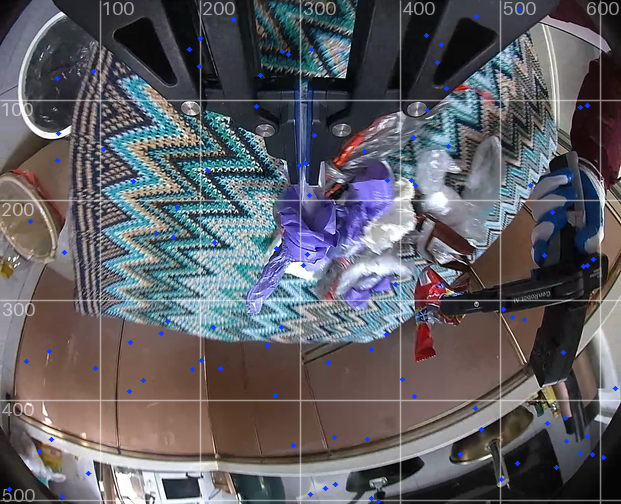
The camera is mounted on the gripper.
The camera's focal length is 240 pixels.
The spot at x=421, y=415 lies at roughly 40 centimeters from the camera.
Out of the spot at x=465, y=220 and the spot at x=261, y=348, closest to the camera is the spot at x=465, y=220.
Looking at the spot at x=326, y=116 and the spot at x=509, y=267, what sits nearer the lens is the spot at x=326, y=116.
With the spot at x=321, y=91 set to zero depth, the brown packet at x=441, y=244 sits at 14 centimeters.
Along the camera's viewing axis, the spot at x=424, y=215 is 20 centimeters out.
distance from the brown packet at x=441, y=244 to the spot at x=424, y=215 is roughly 3 centimeters
